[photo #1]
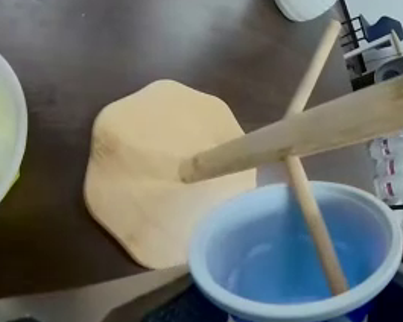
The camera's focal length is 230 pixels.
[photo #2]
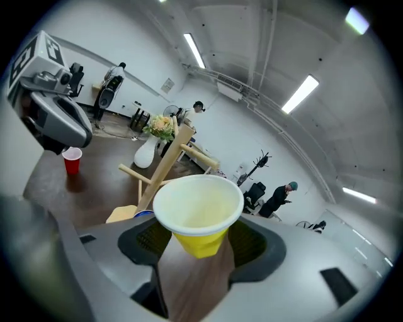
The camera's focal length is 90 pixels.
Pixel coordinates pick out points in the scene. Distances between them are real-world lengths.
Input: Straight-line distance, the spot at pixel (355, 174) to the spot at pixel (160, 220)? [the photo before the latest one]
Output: 0.378 meters
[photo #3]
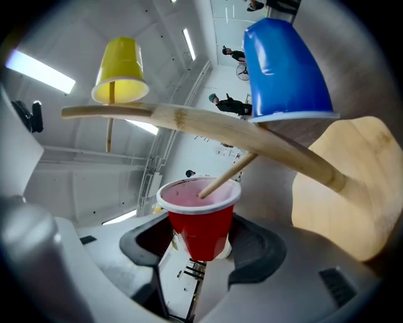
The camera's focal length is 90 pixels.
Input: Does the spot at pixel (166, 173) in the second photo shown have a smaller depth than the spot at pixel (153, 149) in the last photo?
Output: Yep
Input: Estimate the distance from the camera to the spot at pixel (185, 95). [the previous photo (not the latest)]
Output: 3.342 meters
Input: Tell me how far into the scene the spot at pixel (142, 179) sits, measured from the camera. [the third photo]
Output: 2.534 meters
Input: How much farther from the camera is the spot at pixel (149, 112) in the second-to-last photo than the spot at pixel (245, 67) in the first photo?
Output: 2.021 meters
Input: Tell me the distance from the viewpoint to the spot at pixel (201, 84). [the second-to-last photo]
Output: 3.120 meters
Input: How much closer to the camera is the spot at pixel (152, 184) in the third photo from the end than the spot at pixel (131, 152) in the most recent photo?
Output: 2.293 meters
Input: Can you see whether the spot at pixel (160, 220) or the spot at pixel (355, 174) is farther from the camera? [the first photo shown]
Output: The spot at pixel (355, 174)
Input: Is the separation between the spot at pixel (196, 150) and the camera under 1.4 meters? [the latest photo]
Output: Nope
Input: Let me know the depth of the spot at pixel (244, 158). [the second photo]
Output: 2.907 meters
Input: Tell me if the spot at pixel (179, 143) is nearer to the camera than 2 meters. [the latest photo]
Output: Nope
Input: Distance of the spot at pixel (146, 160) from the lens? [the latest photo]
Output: 3.132 meters
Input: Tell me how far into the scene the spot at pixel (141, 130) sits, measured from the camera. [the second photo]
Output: 2.743 meters
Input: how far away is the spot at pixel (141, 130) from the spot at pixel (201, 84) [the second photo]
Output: 2.874 meters
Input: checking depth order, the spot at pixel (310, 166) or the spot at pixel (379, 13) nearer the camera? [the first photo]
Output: The spot at pixel (310, 166)
